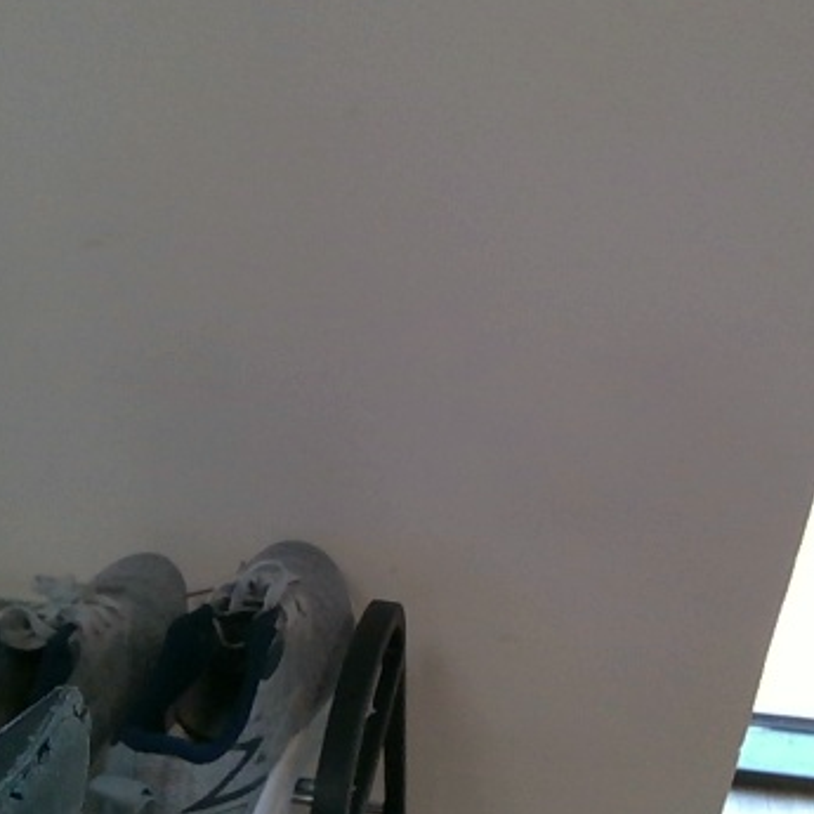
From the current fingertip position, the grey sneaker @ (189, 803) is reached by moving 0.095 m to the left, 0.227 m down and 0.196 m forward.
